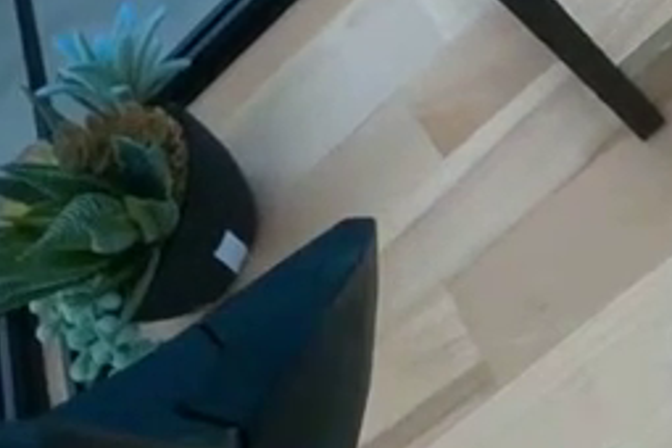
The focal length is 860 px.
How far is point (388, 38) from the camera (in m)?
0.404
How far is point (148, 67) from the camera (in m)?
0.375
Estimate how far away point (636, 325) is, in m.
0.282
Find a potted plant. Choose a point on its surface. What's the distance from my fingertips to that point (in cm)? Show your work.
Where the fingertips would meet: pixel (523, 271), depth ≈ 11.0 cm
Potted plant: pixel (112, 243), depth ≈ 32.7 cm
Forward = object depth - fingertip depth = 32.7 - 11.0 = 21.7 cm
Right of the fingertips ≈ -13.8 cm
Down from the fingertips ≈ 2.8 cm
Total distance = √(forward² + right² + down²) = √(21.7² + (-13.8)² + 2.8²) = 25.9 cm
